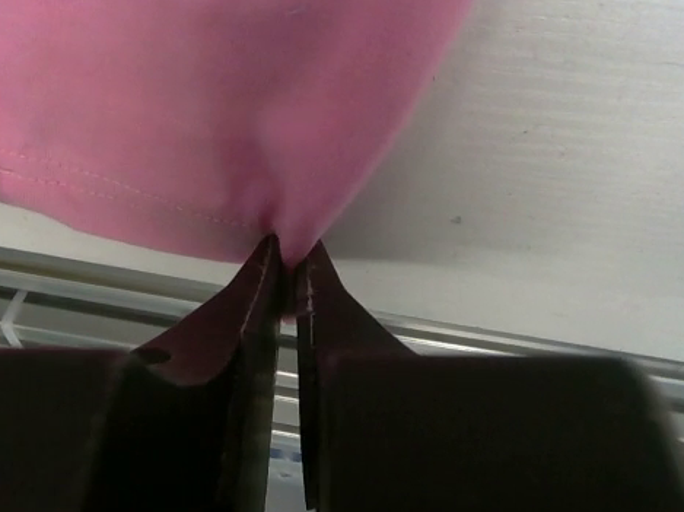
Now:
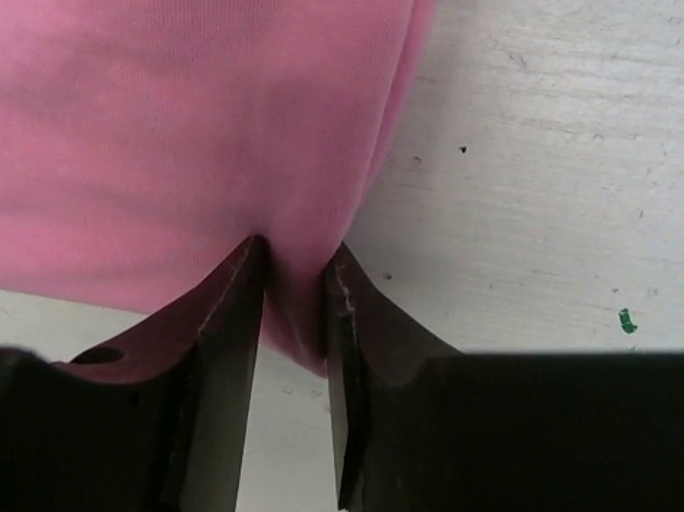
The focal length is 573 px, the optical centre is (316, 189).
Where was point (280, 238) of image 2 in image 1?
moved
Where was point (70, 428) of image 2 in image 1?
on the gripper
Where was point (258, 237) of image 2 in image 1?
moved
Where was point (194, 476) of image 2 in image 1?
on the gripper
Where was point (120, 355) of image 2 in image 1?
on the gripper
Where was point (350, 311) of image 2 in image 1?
on the gripper
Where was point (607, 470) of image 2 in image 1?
on the gripper
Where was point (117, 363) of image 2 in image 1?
on the gripper
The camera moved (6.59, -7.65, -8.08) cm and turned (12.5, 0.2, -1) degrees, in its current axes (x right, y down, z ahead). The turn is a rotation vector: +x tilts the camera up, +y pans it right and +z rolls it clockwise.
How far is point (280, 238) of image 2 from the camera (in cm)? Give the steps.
In image 1: it moved, so can't triangulate
Depth by eye ≈ 13.9 cm
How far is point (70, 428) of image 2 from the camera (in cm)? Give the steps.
In image 1: it moves with the camera, so can't triangulate
Depth by eye ≈ 4.5 cm
